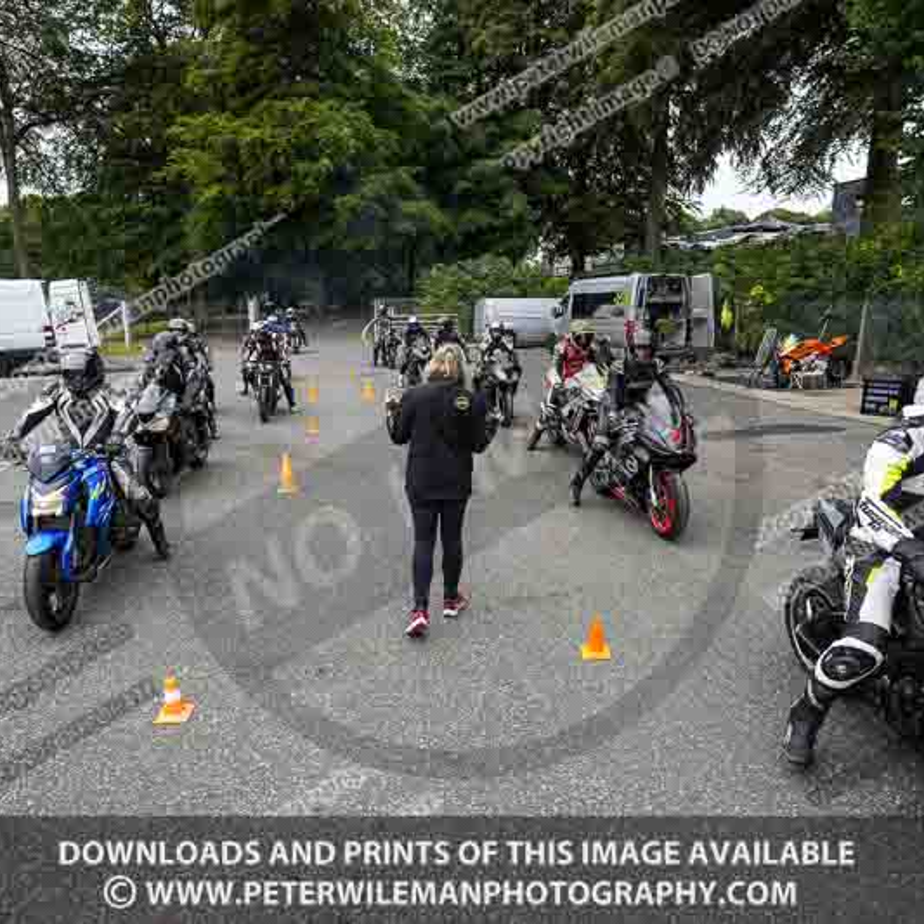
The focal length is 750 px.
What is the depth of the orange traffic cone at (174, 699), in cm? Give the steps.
Endpoints: (173, 673), (173, 724)
Real size ≈ 25.2 cm
Size in pixels = 724 - 673 = 51 px
Distance from the camera = focal length * real size / size in pixels = 750 * 25.2 / 51 = 370.6 cm
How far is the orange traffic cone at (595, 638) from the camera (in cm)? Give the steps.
Endpoints: (595, 616), (595, 661)
Real size ≈ 25.5 cm
Size in pixels = 661 - 616 = 45 px
Distance from the camera = focal length * real size / size in pixels = 750 * 25.5 / 45 = 425.0 cm
